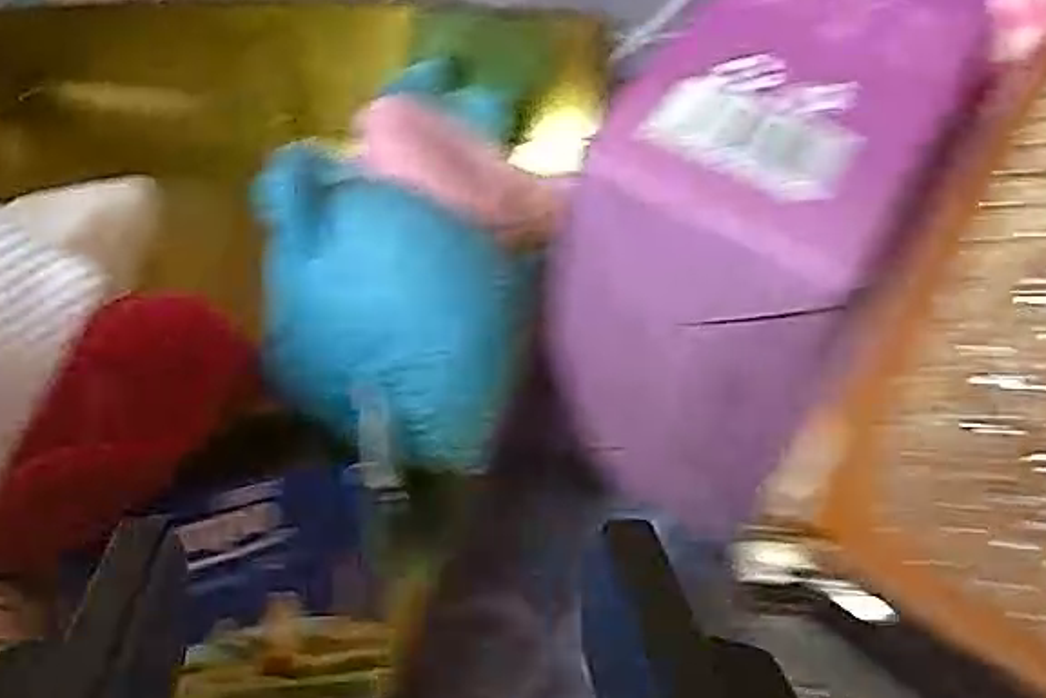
please estimate depth for the teal plush located at (391, 302)
I need it in meters.
The teal plush located at (391, 302) has a depth from the camera of 0.243 m.
Confirm or deny: the teal plush located at (391, 302) is wider than 0.1 m.
No
